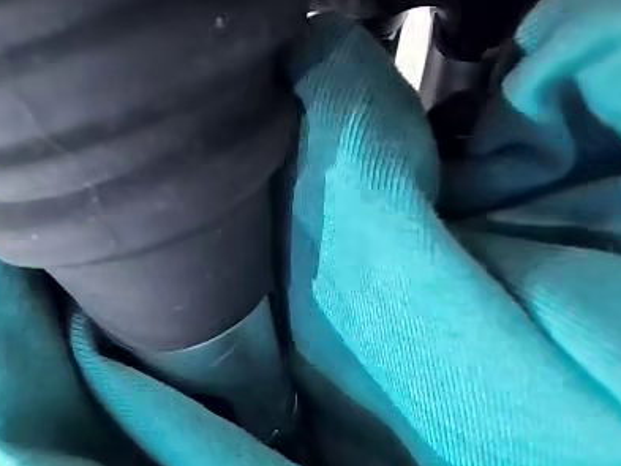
Give the depth of the surface at (173, 340) relative to the camera.
Answer: approximately 0.068 m
Estimate the distance between the camera and the surface at (302, 296).
Answer: approximately 0.072 m
Camera-to-surface at (49, 251) range?
Answer: approximately 0.061 m
Say the depth of the surface at (3, 387).
Answer: approximately 0.065 m
What's the camera's distance to the surface at (242, 356)?
Answer: approximately 0.071 m
